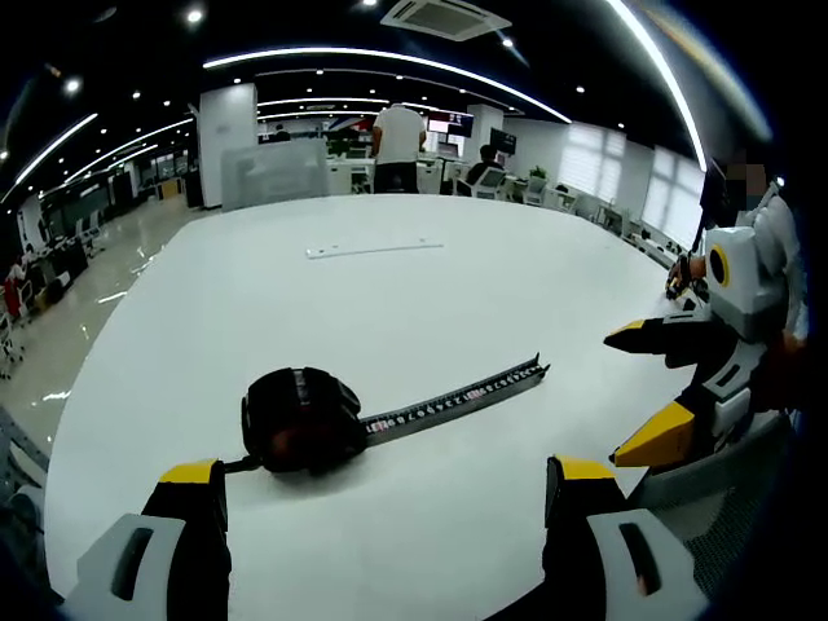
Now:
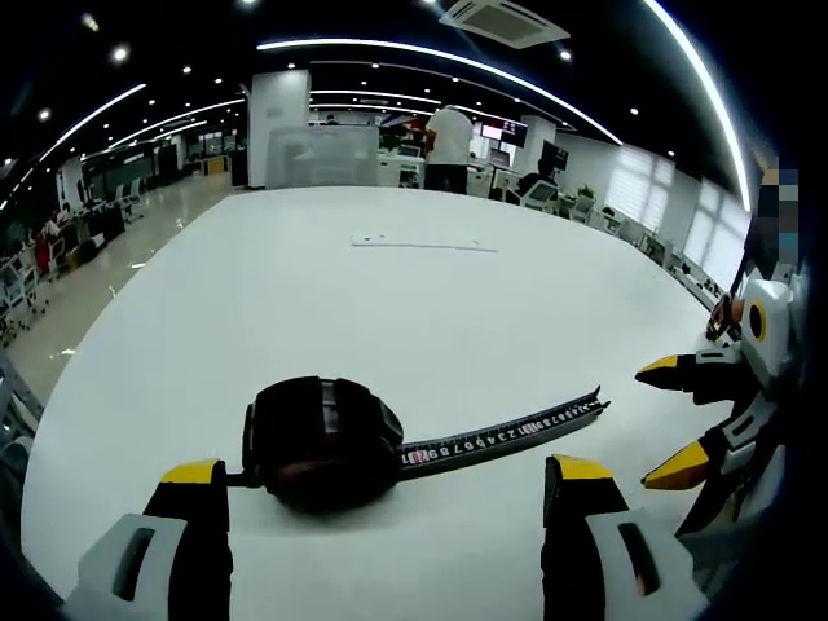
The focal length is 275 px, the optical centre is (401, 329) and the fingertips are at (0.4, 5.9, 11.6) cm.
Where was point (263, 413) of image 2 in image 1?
[254, 399]
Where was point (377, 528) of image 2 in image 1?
[352, 488]
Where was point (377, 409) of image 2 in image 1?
[335, 385]
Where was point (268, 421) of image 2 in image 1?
[258, 405]
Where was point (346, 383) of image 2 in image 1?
[311, 370]
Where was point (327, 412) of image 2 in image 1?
[300, 390]
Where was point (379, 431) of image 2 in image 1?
[340, 401]
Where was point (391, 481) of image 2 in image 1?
[359, 449]
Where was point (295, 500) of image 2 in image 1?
[284, 473]
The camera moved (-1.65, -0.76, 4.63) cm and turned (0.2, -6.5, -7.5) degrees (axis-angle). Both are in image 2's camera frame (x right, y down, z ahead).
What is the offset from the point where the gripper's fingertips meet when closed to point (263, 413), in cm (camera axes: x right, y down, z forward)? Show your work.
Match in image 1: (254, 399)
Lens distortion: significant, but it mostly cancels in the depth
Corrected for the turn = (254, 399) rotated by (-0.2, 6.5, 7.5) degrees = (284, 379)
Disparity in y = 379 - 413 = -34 px
Pixels from centre = 379 - 329 = 50 px
Depth = (focal length × move down - pixels from centre × move ahead) / disparity = (275 × (-0.76) - 50 × 4.63) / (-34) = (-209 - 231.5) / (-34) = -440.5 / (-34) = 13.0 cm
Right of the camera ≈ -7.4 cm
Down from the camera ≈ 4.5 cm
From the fingertips = (right, down, depth) - fingertips = (-7.4, 4.5, 13.0) - (0.4, 5.9, 11.6) = (-7.8, -1.4, 1.4) cm
Would closing now pinch that exact spot? no
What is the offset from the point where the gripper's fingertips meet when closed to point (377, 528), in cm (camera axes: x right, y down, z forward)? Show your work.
Match in image 1: (352, 488)
Lens distortion: too large to triangulate
Depth by eye ≈ 13.9 cm
Right of the camera ≈ -1.5 cm
Down from the camera ≈ 12.5 cm
From the fingertips = (right, down, depth) - fingertips = (-1.5, 12.5, 13.9) - (0.4, 5.9, 11.6) = (-1.9, 6.6, 2.3) cm
Would closing now pinch that exact spot? no
